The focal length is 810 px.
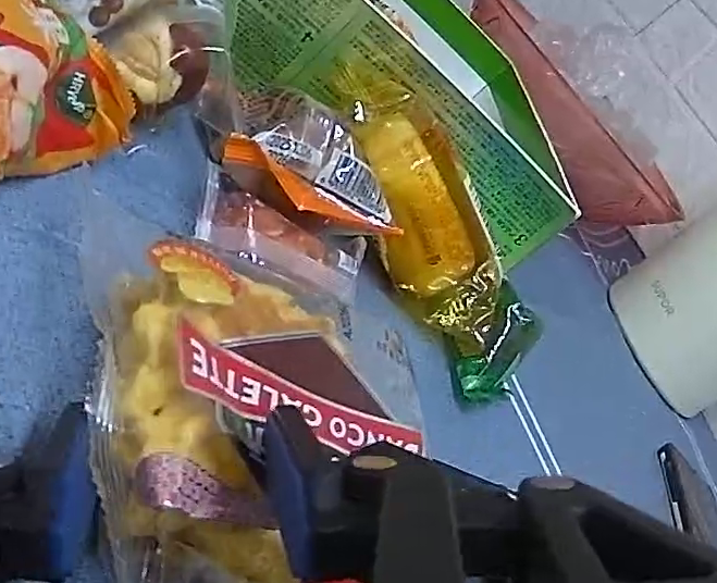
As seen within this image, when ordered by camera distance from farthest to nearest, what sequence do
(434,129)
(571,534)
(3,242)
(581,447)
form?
(581,447)
(434,129)
(3,242)
(571,534)

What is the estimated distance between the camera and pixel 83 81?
0.205 metres

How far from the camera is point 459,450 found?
29.2 centimetres

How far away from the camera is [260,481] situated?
5.77 inches

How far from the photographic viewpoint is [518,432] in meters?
0.340

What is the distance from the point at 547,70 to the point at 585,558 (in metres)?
0.492

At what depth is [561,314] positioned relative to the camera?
494 millimetres

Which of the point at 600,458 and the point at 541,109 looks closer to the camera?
the point at 600,458

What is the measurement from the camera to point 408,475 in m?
0.101

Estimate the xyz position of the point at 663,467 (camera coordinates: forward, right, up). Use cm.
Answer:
(48.7, 19.9, -11.2)

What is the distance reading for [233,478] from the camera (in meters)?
0.145

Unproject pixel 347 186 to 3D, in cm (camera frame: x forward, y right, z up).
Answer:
(25.7, -0.3, 3.3)

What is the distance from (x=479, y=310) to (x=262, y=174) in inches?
4.62

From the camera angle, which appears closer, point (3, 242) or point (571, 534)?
point (571, 534)

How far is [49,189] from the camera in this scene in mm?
201

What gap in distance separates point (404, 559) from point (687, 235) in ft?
1.907

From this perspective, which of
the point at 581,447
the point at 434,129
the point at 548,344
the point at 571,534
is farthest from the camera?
the point at 548,344

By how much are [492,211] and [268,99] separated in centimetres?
14.0

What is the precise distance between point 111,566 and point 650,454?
0.420 m

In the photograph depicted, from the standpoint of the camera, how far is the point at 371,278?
0.318 metres

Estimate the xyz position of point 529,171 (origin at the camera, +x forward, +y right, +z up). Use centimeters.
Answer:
(34.4, 7.5, 5.1)

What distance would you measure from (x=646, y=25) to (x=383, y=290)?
59.0cm

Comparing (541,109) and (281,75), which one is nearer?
(281,75)
